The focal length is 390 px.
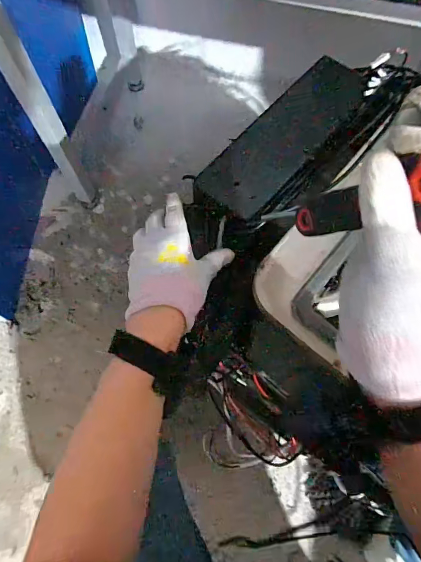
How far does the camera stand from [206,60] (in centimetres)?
121.5

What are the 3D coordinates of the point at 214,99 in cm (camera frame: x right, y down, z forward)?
(1.3, -64.2, 135.1)

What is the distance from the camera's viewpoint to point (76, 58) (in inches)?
44.12

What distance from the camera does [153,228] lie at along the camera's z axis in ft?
1.307

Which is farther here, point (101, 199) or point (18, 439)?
point (101, 199)

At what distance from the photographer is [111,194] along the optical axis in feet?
3.633

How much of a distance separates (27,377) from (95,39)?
1.018 meters

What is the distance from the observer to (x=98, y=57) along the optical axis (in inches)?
48.32

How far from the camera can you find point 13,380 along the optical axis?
952 mm

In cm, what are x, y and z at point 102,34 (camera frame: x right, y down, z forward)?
(-34.1, -77.5, 118.9)

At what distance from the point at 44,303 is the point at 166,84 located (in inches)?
31.98

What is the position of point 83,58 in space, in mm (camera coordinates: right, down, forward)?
(-379, -664, 1134)

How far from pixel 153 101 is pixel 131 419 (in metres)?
1.200

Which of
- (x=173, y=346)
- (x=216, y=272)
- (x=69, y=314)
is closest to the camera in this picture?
(x=173, y=346)

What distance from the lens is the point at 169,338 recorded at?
352 mm

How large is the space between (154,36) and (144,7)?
0.282ft

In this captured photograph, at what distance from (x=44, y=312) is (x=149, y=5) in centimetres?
90.6

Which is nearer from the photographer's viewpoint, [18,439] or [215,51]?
[18,439]

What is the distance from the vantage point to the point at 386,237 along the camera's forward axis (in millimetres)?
187

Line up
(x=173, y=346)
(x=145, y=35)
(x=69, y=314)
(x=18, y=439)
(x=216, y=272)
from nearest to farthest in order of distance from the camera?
(x=173, y=346) < (x=216, y=272) < (x=18, y=439) < (x=69, y=314) < (x=145, y=35)

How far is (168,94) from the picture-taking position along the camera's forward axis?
1305 millimetres

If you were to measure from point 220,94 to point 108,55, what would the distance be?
0.389 meters

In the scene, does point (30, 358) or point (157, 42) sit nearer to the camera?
point (30, 358)
